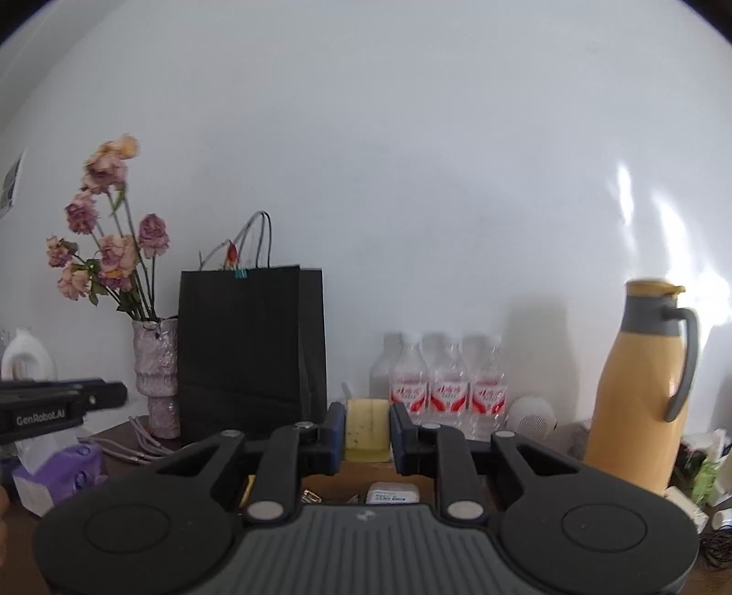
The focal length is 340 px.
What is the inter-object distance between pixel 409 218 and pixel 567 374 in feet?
1.232

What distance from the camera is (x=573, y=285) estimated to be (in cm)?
48.8

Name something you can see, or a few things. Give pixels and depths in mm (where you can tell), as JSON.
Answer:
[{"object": "pale yellow sponge-like block", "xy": [366, 428], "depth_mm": 126}, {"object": "yellow thermos jug", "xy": [640, 388], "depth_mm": 289}, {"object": "white round speaker", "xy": [534, 417], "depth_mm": 455}, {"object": "white packet", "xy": [392, 493], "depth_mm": 380}, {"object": "black paper bag", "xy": [251, 352], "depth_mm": 503}, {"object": "purple tissue pack", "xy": [60, 477]}]

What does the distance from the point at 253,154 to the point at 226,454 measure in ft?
2.213

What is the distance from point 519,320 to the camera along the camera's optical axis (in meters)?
0.515

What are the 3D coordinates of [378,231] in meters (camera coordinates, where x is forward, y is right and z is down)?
(0.555, 0.020, -0.164)

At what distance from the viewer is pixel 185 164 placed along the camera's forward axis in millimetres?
636

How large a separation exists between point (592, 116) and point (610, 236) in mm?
242

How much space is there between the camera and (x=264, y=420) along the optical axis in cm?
50.5

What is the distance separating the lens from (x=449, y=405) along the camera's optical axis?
49.6 centimetres

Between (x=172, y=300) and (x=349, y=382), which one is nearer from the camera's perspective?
(x=349, y=382)

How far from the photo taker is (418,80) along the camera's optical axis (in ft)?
1.671

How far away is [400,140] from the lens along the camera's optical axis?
1.741 feet

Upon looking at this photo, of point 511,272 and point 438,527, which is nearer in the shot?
point 438,527

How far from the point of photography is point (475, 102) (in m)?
0.492

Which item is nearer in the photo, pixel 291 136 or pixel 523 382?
pixel 523 382

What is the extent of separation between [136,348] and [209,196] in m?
0.347

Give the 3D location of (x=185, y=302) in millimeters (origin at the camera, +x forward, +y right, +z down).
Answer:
(533, -313, -48)
